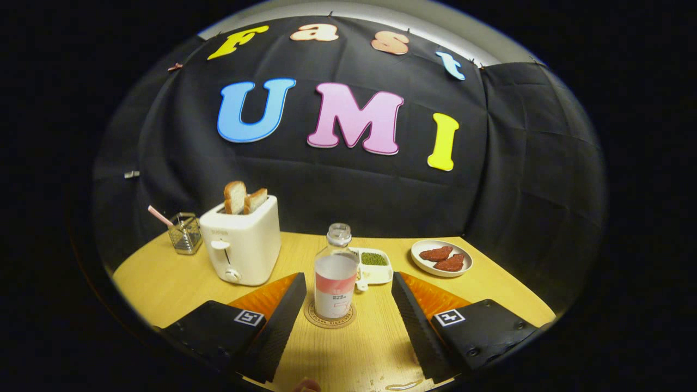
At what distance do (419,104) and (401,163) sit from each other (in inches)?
13.08

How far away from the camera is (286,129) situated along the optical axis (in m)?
0.561

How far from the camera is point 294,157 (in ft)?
1.952

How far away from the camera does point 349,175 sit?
65.5 centimetres

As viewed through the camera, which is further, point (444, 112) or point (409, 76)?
point (444, 112)

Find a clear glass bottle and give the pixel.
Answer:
(335, 277)

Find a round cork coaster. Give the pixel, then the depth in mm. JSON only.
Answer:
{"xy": [330, 317], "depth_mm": 238}

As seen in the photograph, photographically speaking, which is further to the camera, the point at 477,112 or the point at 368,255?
the point at 477,112

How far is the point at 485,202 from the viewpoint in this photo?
2.714 ft

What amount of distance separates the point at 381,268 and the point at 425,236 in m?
0.511

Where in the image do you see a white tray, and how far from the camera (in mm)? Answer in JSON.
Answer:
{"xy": [375, 270], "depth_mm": 398}

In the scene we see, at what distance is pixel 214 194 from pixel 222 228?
0.460m

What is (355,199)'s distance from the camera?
0.685m

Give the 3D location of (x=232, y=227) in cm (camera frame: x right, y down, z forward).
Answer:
(-19.5, 4.5, 24.1)

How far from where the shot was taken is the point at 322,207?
2.185ft

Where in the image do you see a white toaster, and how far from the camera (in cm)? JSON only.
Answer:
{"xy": [242, 245], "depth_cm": 25.5}

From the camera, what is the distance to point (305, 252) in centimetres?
47.4

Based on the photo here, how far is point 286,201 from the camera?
0.631 meters

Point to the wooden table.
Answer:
[163,283]

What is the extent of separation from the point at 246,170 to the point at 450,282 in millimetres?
766

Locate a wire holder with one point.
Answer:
[185, 233]

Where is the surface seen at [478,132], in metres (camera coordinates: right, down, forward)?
(0.722, -0.463, 0.752)

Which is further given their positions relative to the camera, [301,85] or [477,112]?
[477,112]
